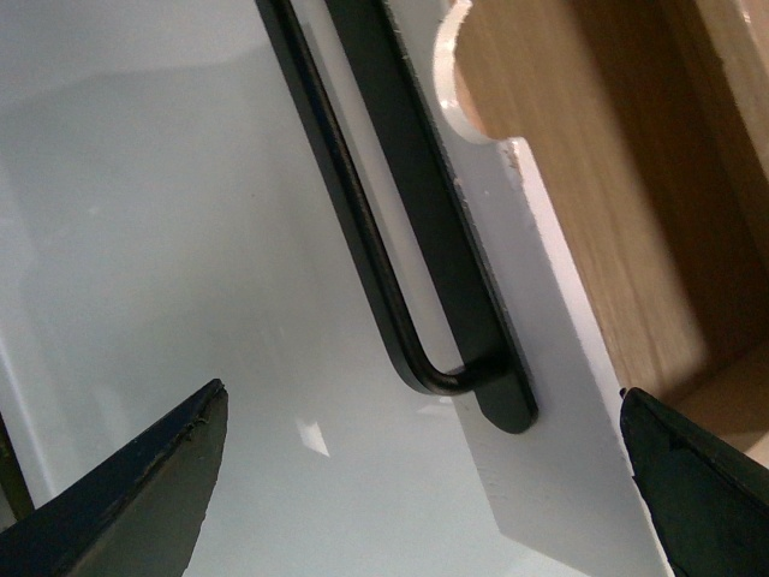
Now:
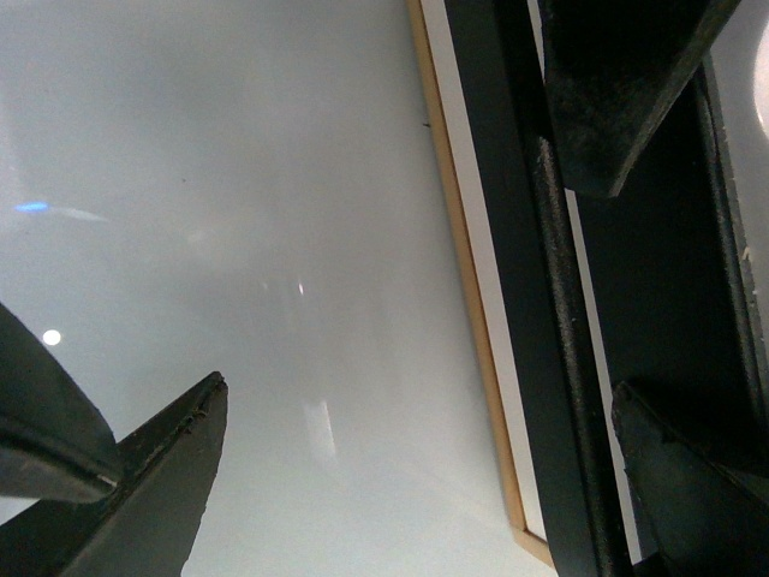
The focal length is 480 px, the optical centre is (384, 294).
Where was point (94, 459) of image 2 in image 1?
on the gripper
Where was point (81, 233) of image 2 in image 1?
[216, 244]
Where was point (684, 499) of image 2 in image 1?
on the gripper
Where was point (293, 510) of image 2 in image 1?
[375, 417]
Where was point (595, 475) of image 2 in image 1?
moved
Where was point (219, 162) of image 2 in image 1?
[292, 189]
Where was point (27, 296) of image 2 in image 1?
[191, 287]
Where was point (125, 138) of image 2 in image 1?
[233, 181]
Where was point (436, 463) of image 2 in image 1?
hidden
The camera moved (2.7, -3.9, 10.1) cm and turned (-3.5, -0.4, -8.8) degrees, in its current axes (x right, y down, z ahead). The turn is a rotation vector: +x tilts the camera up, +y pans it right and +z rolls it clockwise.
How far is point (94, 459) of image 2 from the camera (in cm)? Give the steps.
Match in image 1: it moves with the camera, so can't triangulate
Estimated depth ≈ 6.2 cm
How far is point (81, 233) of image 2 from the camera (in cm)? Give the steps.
Match in image 1: (216, 244)
Lens distortion: small
Without the rotation = (216, 244) rotated by (3.5, 0.4, 8.8) degrees = (230, 189)
Disparity in x = 230 - 81 = 149 px
Pixels from centre = 230 - 384 = -154 px
Depth = (focal length * move right - pixels from centre * move ahead) / disparity = (480 * 2.7 - (-154) * 10.1) / 149 = (1296 - (-1555.4)) / 149 = 2851.4 / 149 = 19.1 cm
